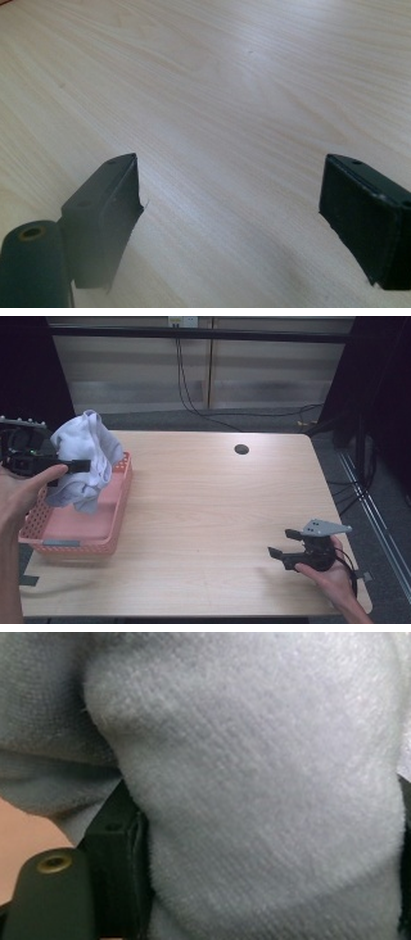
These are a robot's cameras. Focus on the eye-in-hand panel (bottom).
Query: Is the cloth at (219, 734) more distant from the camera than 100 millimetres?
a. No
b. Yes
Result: a. No
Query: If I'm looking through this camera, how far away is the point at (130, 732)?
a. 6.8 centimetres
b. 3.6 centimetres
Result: a. 6.8 centimetres
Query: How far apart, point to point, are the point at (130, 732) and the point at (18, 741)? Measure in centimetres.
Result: 2.9 centimetres
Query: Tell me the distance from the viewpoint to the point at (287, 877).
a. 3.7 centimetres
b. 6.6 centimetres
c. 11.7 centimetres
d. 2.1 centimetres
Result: b. 6.6 centimetres
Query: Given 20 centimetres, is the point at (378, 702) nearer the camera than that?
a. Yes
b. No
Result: a. Yes
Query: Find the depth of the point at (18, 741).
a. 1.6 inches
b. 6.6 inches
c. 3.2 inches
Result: c. 3.2 inches
